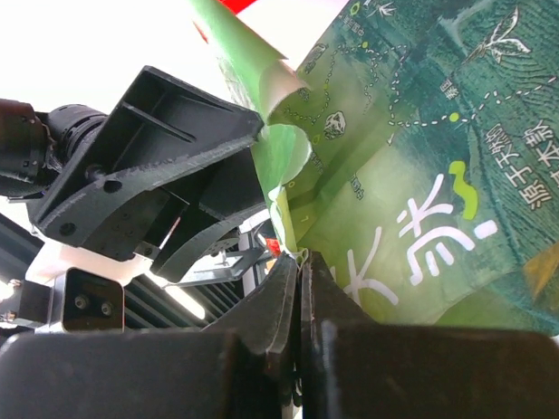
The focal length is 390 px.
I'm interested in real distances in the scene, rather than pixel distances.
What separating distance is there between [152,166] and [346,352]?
0.173m

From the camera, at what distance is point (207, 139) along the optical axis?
184 mm

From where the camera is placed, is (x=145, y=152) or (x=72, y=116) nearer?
(x=145, y=152)

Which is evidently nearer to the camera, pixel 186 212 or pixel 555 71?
pixel 555 71

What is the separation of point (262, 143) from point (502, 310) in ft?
0.372

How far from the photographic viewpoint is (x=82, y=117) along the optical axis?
0.272 meters

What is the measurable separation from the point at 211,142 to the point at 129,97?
61mm

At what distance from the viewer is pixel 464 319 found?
0.124 meters

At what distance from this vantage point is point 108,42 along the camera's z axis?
2.451ft

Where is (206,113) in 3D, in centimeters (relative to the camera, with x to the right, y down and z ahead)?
(-3.6, -4.7, 19.3)

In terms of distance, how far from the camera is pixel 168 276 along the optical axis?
25.4 centimetres

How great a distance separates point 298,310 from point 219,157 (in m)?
0.110

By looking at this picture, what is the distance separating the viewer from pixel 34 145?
254 mm

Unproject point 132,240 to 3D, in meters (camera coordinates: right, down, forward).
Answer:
(-0.088, 0.019, 0.240)

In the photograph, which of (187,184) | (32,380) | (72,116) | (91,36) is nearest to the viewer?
(32,380)

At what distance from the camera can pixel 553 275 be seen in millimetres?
114

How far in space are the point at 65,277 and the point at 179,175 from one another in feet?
0.332

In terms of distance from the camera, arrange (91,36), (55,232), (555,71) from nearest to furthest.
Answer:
(555,71), (55,232), (91,36)

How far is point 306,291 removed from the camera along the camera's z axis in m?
0.096

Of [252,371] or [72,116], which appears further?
[72,116]

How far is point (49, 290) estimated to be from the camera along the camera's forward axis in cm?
23.2

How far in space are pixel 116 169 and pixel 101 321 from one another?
0.099m

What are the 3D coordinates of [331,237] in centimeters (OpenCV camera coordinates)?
(2.1, 1.1, 15.6)
